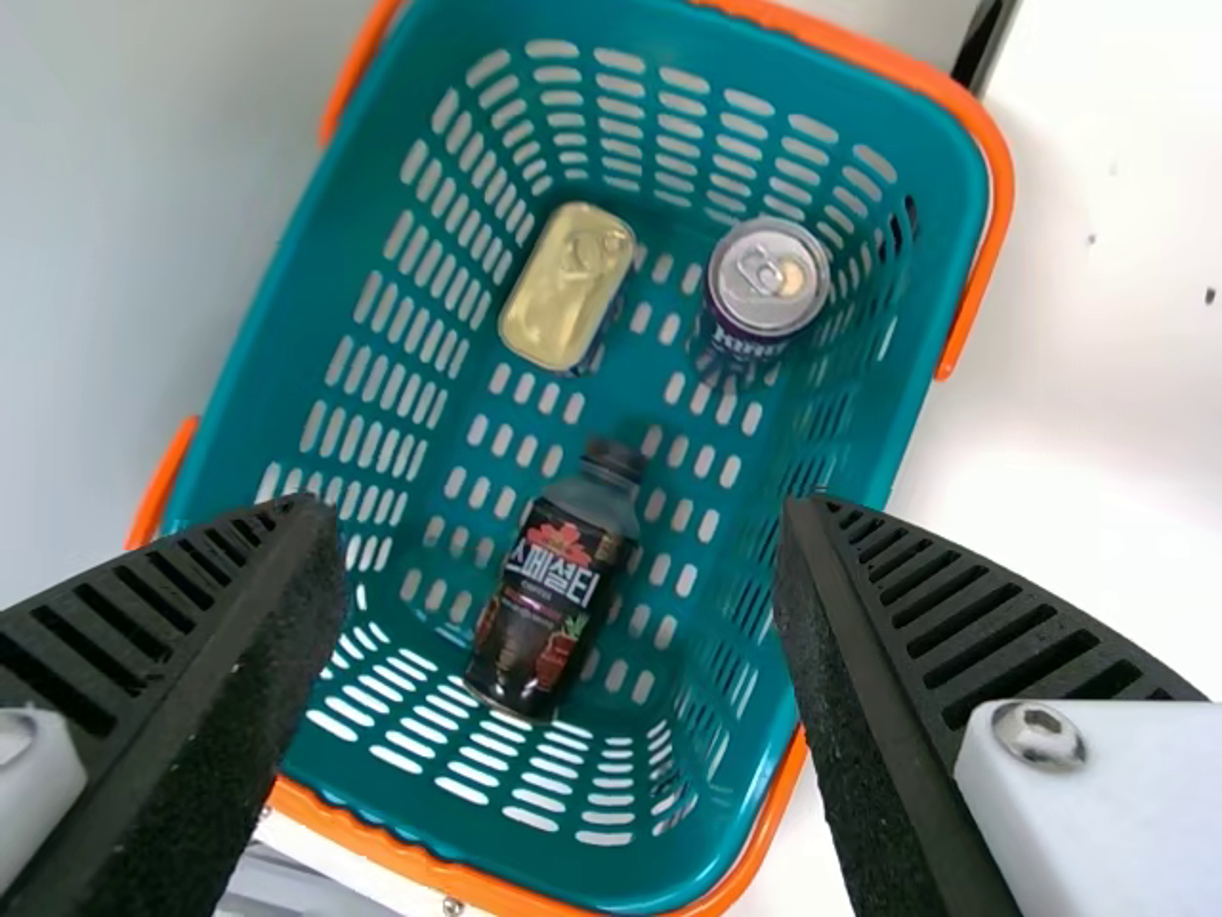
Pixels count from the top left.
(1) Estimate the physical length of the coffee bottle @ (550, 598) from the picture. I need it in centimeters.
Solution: 15.9
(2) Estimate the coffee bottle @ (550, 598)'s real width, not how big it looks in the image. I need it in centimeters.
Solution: 5.8
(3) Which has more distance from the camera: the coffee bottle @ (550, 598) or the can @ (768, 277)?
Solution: coffee bottle
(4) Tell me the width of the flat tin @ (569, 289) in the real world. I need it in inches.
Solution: 2.3
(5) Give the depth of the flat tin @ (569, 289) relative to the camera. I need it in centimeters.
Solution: 44.7
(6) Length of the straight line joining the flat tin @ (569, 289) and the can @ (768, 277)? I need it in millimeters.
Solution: 148
